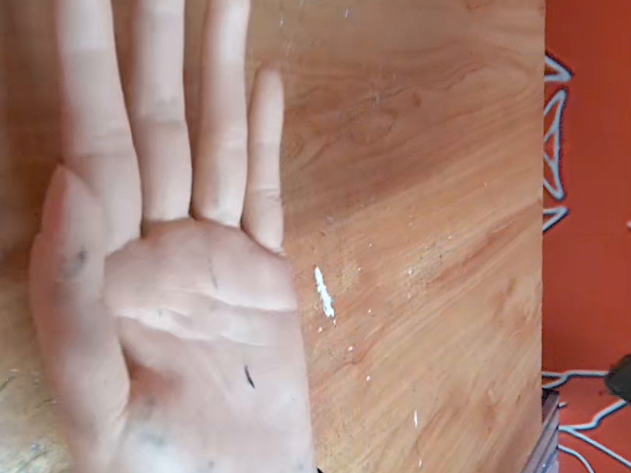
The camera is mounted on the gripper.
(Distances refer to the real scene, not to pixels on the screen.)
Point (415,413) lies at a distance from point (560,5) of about 44.7 centimeters.
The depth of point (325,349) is 26.1 centimeters.
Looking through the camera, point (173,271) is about 14.1 centimeters away.
